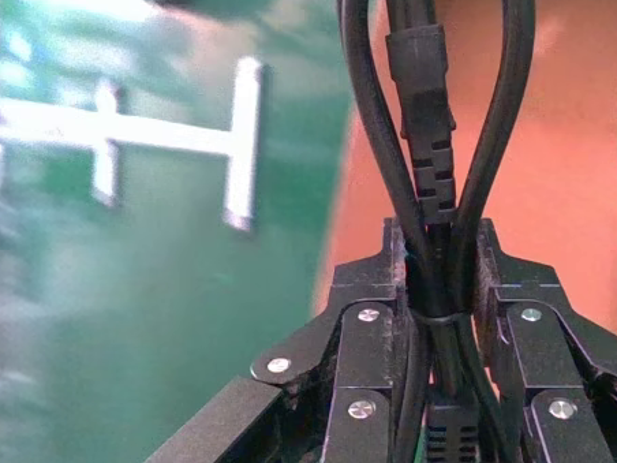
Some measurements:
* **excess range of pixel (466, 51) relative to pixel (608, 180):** 5.8 centimetres.
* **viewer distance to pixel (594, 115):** 26.9 centimetres.
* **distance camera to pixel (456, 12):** 32.7 centimetres.
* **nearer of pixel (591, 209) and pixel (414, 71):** Pixel (414, 71).
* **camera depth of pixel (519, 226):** 30.0 centimetres.
